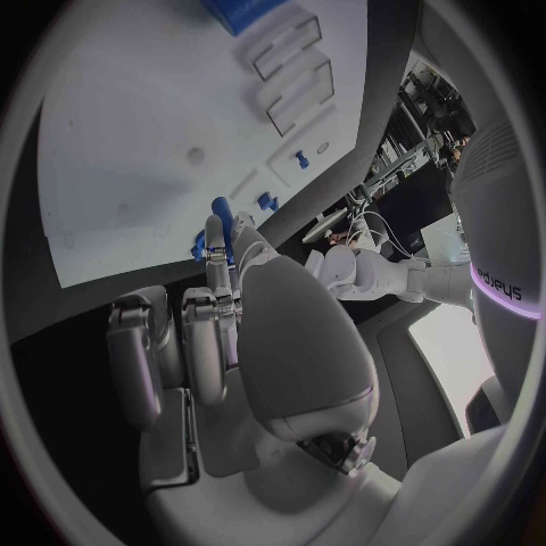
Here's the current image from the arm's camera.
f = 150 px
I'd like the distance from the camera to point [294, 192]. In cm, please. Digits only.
32.1
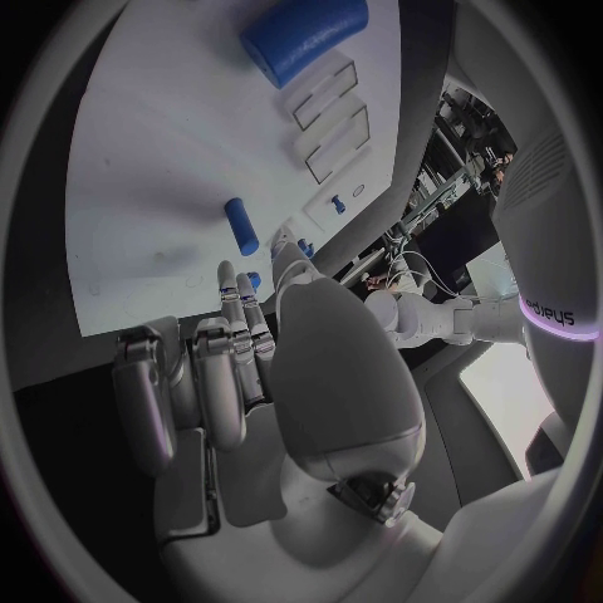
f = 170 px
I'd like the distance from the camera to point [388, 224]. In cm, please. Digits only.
57.5
